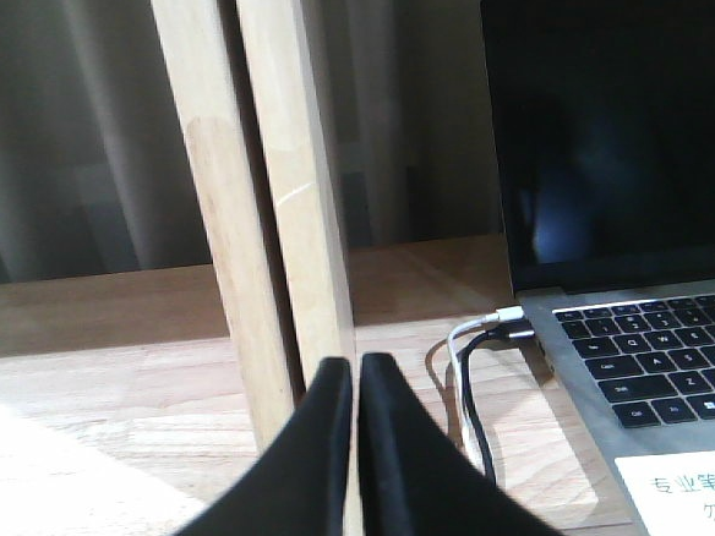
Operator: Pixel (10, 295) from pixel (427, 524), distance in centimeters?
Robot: 60.1 centimeters.
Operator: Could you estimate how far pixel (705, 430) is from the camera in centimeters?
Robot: 30.0 centimeters.
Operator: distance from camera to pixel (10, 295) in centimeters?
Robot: 56.9 centimeters.
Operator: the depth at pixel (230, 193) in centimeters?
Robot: 20.7 centimeters.
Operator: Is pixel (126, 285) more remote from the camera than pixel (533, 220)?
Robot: Yes.
